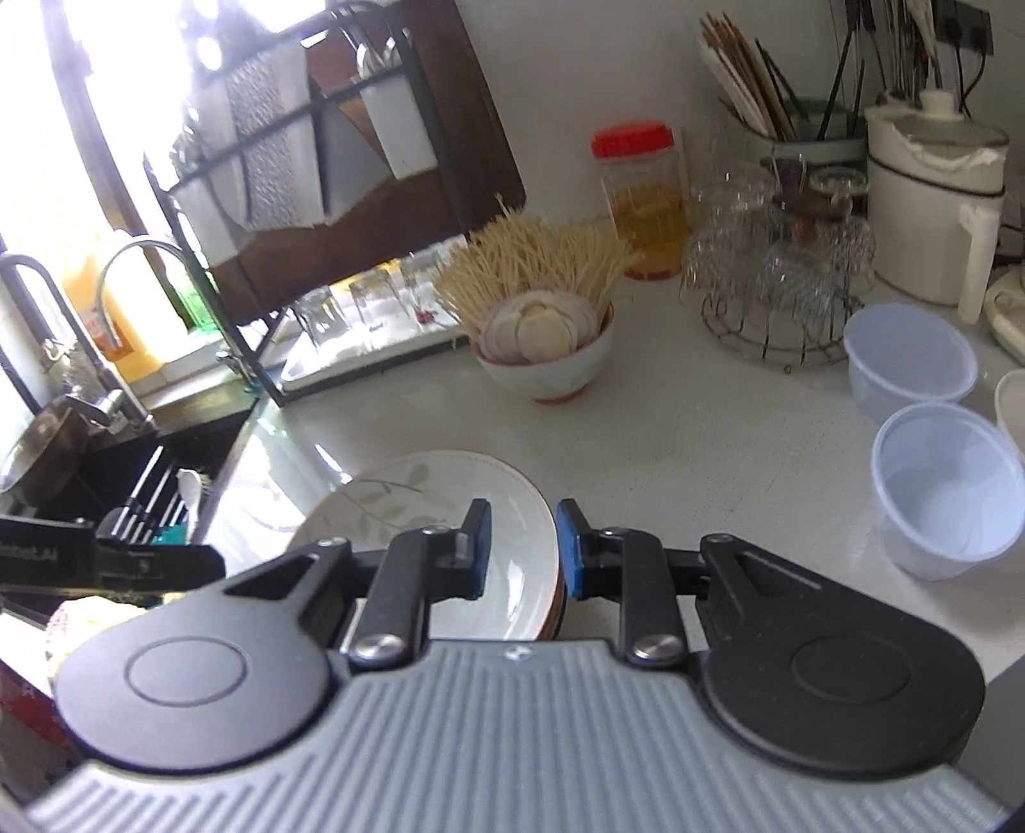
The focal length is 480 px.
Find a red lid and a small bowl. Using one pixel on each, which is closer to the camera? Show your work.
Red lid: pixel (635, 137), depth ≈ 42.9 cm
Small bowl: pixel (549, 383), depth ≈ 34.8 cm
Compare the depths: 34.8 < 42.9
Closer to the camera: small bowl
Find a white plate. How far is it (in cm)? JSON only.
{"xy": [432, 487], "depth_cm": 30.8}
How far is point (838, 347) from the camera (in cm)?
34.6
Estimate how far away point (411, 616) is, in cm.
6.3
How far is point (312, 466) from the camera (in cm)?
41.8
